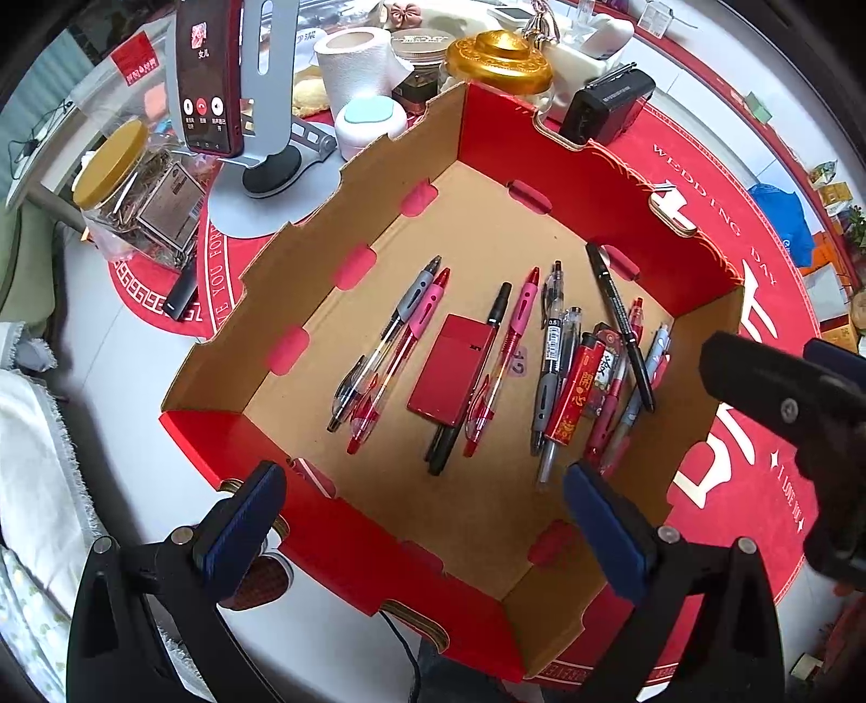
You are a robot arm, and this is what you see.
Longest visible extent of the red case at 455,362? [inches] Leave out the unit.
3
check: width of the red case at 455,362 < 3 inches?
Yep
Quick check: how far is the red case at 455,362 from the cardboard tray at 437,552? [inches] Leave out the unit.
5
